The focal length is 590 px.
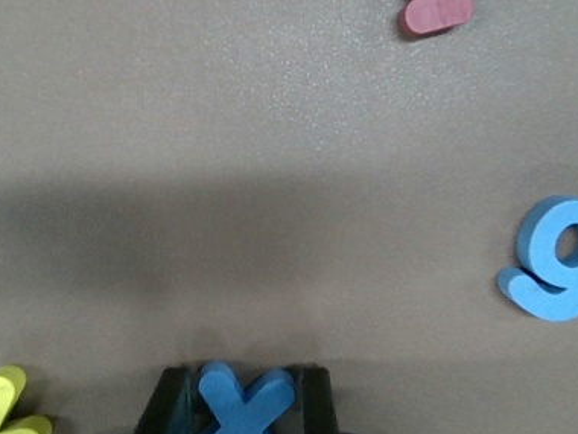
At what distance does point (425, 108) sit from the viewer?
0.152 meters

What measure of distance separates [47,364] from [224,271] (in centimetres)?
5.3

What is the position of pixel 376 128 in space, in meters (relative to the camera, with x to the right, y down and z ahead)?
(0.023, -0.023, 0.153)

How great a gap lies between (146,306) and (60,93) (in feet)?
0.195

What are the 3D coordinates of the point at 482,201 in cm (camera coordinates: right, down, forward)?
(5.2, -0.4, 15.7)

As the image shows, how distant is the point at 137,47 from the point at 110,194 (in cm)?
3.8

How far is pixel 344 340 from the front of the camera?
0.525 ft

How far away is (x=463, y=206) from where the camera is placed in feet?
0.514

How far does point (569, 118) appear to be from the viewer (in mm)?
155

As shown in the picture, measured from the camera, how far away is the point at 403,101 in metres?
0.152

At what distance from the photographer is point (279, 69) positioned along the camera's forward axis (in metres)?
0.149

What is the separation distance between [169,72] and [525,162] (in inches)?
3.78

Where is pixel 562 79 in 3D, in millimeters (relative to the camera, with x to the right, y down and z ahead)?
(72, -36, 153)

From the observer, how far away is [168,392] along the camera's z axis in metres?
0.147

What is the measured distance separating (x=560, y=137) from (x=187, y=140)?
0.098 meters

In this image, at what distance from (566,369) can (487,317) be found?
2.7 centimetres

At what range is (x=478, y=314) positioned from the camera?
0.528ft

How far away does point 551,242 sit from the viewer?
15.2 centimetres
